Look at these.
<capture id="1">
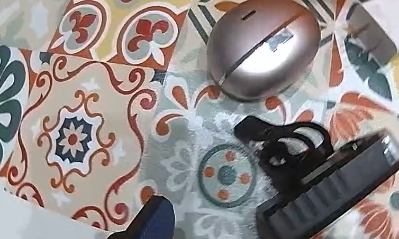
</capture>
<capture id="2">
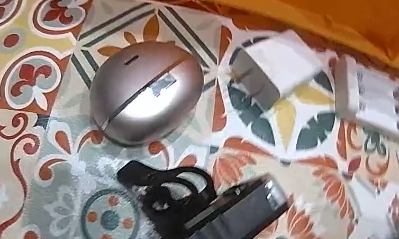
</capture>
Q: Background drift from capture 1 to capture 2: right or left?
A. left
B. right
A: A
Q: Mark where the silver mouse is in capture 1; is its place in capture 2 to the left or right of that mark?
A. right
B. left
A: B
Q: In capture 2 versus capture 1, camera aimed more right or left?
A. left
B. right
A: B
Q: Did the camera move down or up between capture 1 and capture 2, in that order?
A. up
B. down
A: A
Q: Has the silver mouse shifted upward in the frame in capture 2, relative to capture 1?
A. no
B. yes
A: A
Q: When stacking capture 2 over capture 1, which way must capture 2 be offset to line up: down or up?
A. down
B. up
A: B
